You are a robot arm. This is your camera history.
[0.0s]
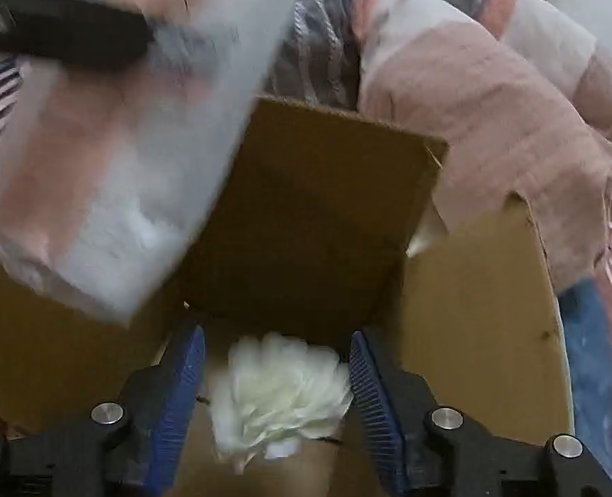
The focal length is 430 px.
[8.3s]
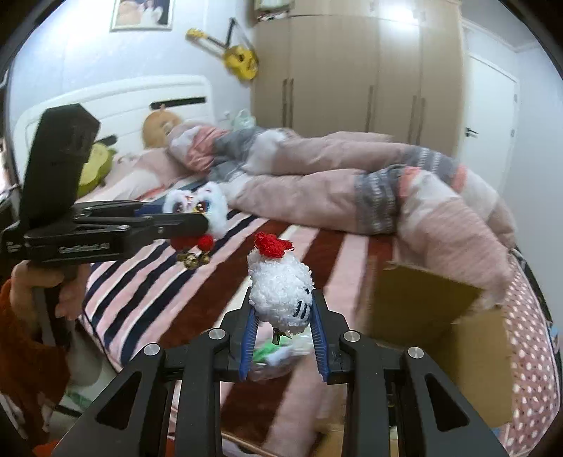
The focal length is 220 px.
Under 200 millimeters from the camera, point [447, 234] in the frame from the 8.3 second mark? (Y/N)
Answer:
N.
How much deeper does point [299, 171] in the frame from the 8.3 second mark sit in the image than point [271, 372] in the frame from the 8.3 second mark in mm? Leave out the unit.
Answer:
377
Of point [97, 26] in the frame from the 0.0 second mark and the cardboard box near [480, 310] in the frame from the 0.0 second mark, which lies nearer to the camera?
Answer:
point [97, 26] in the frame from the 0.0 second mark
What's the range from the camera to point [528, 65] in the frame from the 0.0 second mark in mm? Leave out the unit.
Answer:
320
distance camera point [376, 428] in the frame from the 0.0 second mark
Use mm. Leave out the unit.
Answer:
87
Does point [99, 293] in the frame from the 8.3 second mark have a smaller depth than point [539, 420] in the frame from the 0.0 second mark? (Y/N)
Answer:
N.
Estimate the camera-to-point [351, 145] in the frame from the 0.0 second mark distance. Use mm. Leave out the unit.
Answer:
173
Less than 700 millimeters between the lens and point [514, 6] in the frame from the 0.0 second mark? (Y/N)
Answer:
Y.
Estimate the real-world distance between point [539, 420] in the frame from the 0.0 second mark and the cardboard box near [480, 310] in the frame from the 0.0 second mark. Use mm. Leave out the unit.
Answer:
53
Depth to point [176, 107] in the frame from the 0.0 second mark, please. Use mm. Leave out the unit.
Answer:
86
